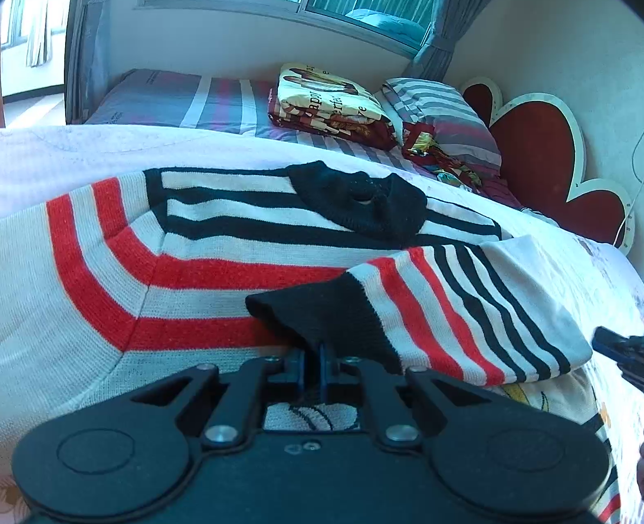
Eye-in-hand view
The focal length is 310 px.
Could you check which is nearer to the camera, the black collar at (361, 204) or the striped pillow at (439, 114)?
the black collar
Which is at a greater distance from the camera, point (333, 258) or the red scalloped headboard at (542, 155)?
the red scalloped headboard at (542, 155)
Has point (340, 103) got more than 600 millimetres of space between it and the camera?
yes
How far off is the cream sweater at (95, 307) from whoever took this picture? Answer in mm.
121 millimetres
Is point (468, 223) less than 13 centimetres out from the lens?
no
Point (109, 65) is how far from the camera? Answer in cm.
99.2 centimetres
